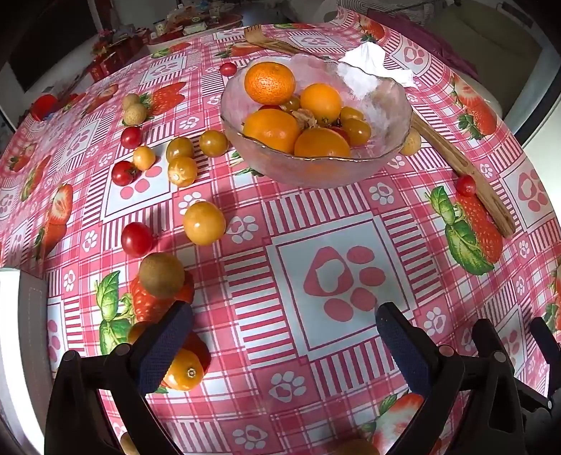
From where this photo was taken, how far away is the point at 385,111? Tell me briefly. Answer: I'd say 13.8 centimetres.
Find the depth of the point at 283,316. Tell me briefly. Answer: That's 11.1 centimetres.
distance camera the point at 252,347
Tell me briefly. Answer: Approximately 10.4 centimetres.
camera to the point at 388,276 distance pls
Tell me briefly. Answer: The depth is 11.9 centimetres.
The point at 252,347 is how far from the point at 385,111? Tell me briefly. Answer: ~18.2 centimetres
